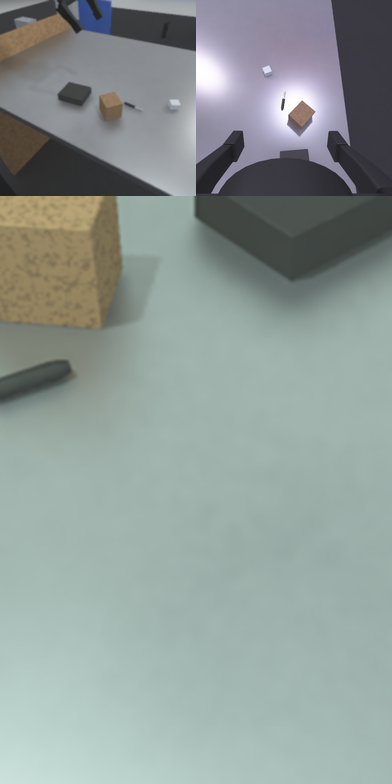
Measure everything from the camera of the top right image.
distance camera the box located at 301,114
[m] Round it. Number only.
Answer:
0.35
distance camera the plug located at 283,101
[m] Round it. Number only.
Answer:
0.42
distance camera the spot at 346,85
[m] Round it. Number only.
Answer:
1.34
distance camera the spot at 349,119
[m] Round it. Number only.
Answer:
1.20
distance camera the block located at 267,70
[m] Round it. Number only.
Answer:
0.45
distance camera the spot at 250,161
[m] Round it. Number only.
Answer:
0.35
